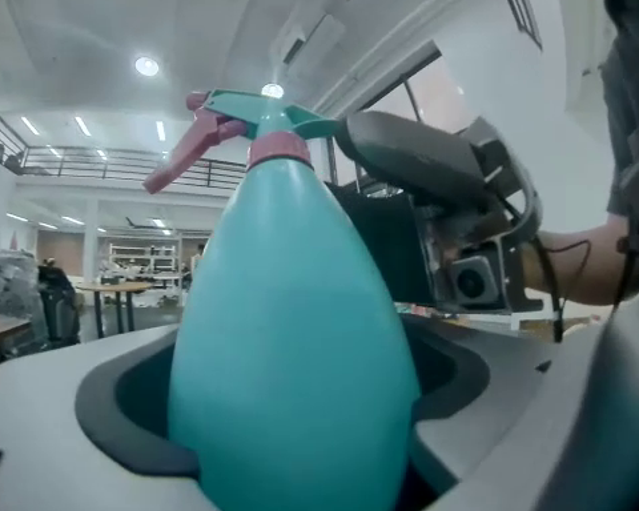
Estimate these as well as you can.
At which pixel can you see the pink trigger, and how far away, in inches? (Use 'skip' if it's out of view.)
188,149, 4 in
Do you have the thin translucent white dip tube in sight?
No
